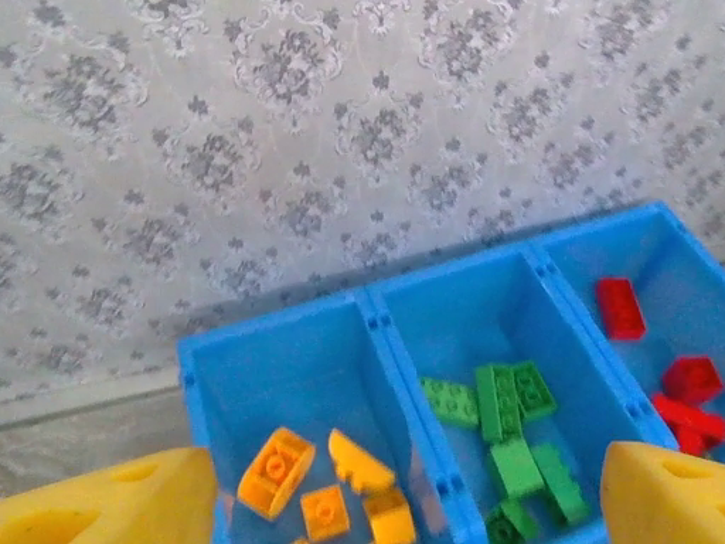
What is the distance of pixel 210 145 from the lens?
0.370 m

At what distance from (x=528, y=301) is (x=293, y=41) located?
306 mm

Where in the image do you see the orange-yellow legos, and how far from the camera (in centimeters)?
[275,471], 44.5 centimeters

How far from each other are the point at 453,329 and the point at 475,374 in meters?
0.059

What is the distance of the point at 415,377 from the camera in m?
0.411

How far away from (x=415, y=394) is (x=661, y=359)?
293mm

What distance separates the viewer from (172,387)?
0.538 meters

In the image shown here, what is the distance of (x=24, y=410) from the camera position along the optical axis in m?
0.524

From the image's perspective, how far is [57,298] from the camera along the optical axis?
0.448 metres

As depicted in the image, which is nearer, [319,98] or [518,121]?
[319,98]

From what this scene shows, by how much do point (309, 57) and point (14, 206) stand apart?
215 millimetres

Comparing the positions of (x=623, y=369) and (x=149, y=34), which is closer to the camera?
(x=149, y=34)

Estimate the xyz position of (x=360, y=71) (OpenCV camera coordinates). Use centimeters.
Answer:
(-0.1, -12.7, 35.3)

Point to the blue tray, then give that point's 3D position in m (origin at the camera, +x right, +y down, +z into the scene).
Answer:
(293,330), at (-0.054, 0.047, 0.446)

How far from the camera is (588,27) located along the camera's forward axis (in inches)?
14.32

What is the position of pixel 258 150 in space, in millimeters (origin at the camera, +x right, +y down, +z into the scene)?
(-70, -82, 382)

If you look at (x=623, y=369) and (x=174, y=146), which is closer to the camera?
(x=174, y=146)

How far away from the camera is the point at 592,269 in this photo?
553 mm

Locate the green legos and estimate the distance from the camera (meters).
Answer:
[511, 401], 0.477 meters

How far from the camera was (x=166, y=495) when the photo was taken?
7.9 centimetres
